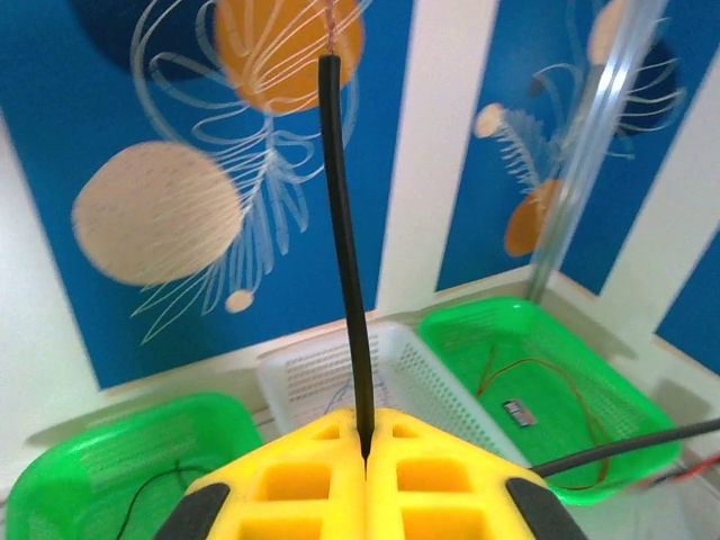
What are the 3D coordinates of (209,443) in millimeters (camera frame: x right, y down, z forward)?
(-215, 248, 625)

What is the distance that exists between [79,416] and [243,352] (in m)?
0.22

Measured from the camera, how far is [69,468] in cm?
53.1

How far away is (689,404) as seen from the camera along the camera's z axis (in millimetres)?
734

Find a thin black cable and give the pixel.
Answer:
(340, 225)

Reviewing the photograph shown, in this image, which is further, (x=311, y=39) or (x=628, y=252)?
(x=628, y=252)

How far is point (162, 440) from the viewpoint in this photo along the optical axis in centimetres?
59.6

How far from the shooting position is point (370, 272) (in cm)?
69.7

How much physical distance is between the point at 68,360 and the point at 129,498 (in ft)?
0.67

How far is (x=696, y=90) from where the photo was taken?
63.5 cm

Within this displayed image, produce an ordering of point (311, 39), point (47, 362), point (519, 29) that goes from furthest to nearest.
point (519, 29) > point (47, 362) > point (311, 39)

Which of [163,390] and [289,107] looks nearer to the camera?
[289,107]

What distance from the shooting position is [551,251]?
88.6 cm

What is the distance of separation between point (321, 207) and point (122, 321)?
0.923 feet

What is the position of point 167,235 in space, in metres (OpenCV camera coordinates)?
(-0.220, -0.038, 0.501)

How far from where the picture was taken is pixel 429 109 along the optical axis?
0.59 m

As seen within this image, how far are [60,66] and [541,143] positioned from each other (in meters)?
0.67

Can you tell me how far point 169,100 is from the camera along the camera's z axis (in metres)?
0.43
